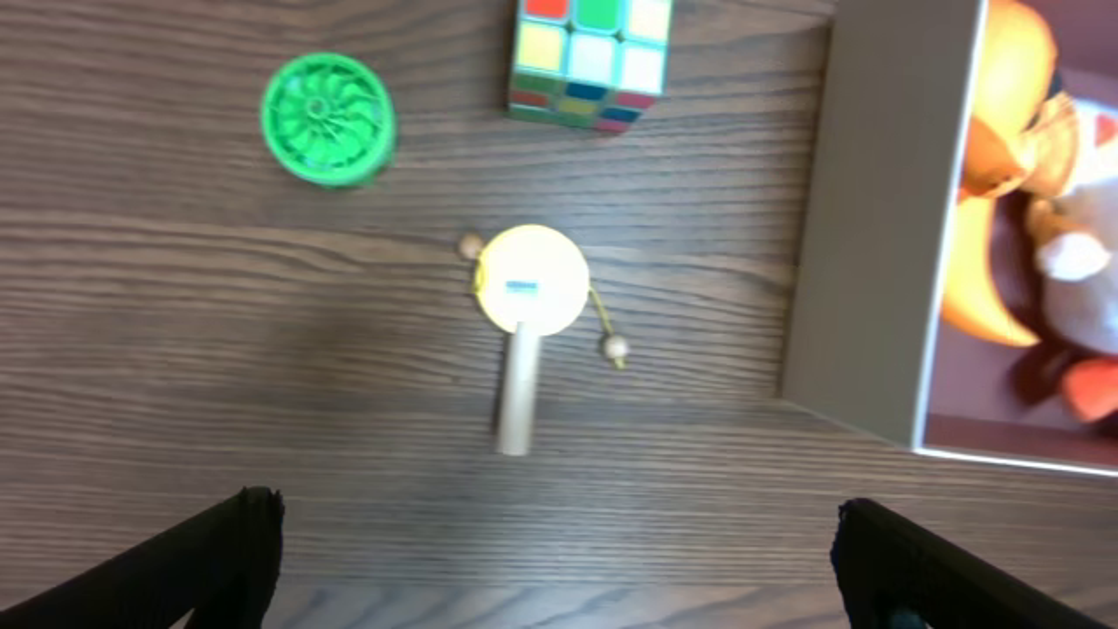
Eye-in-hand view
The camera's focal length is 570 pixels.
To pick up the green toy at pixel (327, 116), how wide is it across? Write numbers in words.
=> Five centimetres.
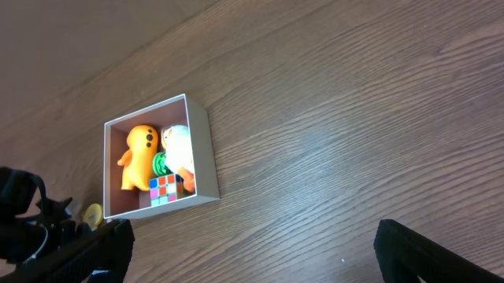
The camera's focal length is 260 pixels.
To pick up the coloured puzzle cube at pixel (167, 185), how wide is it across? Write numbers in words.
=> Six centimetres.
